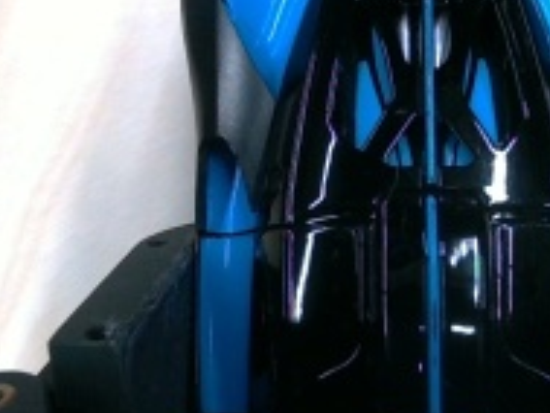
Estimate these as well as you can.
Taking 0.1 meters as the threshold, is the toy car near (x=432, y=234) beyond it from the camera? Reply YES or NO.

NO

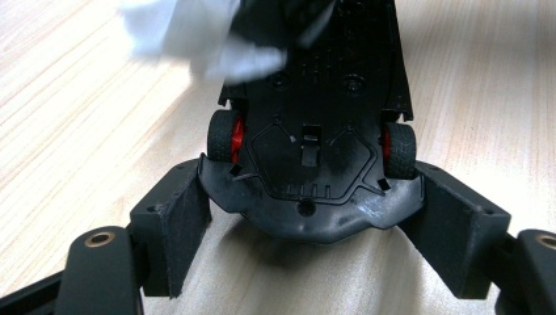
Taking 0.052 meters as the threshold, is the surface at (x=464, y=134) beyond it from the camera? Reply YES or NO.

YES

